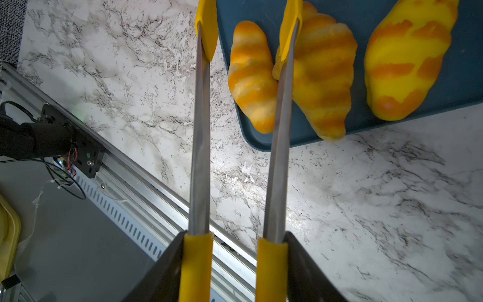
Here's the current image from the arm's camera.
0.2 m forward along the gripper axis — would that still leave it short of the dark blue tray near 371,13?
a) Yes
b) No

b) No

What forward advance puts the fingertips level with the striped croissant near 252,84?
a) 0.143 m
b) 0.074 m
c) 0.038 m

a) 0.143 m

Before grasping the striped croissant near 252,84, what lateral and vertical alignment move is needed?
a) right: 0.018 m, then down: 0.061 m
b) right: 0.018 m, then up: 0.061 m

b) right: 0.018 m, then up: 0.061 m

which direction should the robot hand go, and how much, to face the dark blue tray near 371,13 straight on
a) right: 0.149 m, then up: 0.128 m
b) left: 0.149 m, then down: 0.128 m
c) right: 0.149 m, then down: 0.128 m
d) left: 0.149 m, then up: 0.128 m

a) right: 0.149 m, then up: 0.128 m

